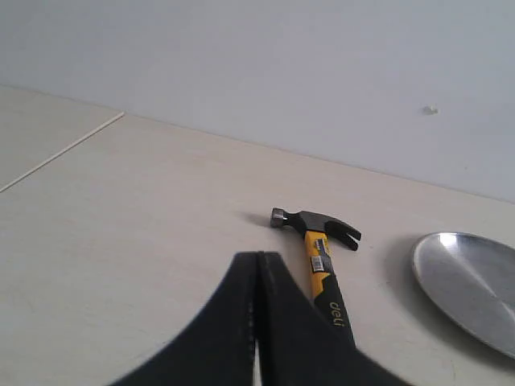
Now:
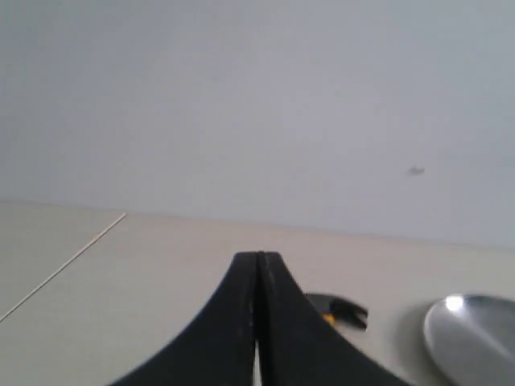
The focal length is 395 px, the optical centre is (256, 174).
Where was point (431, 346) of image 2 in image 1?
[419, 272]
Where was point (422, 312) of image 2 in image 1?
[414, 242]
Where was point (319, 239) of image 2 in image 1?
[319, 163]
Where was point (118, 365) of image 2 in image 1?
[111, 253]
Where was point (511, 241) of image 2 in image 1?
[509, 188]
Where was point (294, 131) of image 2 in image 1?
[312, 45]
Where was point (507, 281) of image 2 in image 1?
[499, 225]
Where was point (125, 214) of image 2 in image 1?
[123, 114]
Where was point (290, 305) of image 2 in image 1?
on the gripper
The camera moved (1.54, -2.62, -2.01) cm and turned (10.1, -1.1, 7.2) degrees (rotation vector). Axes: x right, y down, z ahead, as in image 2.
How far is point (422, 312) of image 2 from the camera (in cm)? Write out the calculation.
In image 1: (414, 242)
Lens distortion: small
Without the rotation = (414, 242) rotated by (-10.1, 1.1, -7.2) degrees = (442, 295)
Shift in x = 442 − 422 = 20 px
Pixels from centre = 442 − 256 = 186 px
Depth = (focal length × move right − pixels from centre × move ahead) ÷ shift = (395 × 1.54 − 186 × (-2.01)) ÷ 20 = (608.3 − (-373.86)) ÷ 20 = 982.16 ÷ 20 = 49.1 cm
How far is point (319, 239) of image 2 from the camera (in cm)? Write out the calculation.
In image 1: (319, 163)
Lens distortion: small
Without the rotation = (319, 163) rotated by (-10.1, 1.1, -7.2) degrees = (330, 225)
Shift in y = 225 − 239 = -14 px
Pixels from centre = 225 − 174 = 51 px
Depth = (focal length × move down − pixels from centre × move ahead) ÷ shift = (395 × (-2.62) − 51 × (-2.01)) ÷ (-14) = (-1034.9 − (-102.51)) ÷ (-14) = -932.39 ÷ (-14) = 66.6 cm
